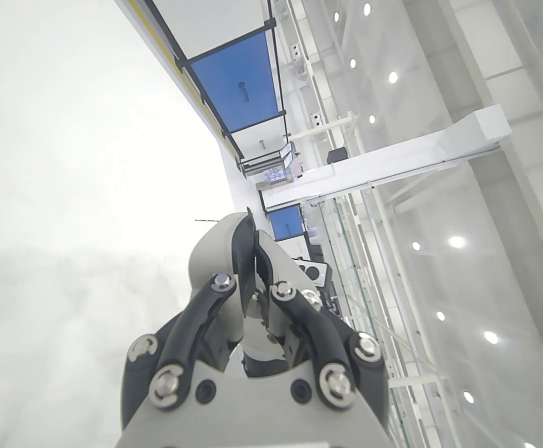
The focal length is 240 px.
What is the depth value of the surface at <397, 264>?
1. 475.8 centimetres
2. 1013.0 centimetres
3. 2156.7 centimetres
1
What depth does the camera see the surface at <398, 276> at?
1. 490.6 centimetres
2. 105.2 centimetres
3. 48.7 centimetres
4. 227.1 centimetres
1
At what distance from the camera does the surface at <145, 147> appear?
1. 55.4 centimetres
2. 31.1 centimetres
2
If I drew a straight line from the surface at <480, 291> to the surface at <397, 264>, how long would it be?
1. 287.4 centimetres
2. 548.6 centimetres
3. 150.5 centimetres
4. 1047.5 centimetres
3
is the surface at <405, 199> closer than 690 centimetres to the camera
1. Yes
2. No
1
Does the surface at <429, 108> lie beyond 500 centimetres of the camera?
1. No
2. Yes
1
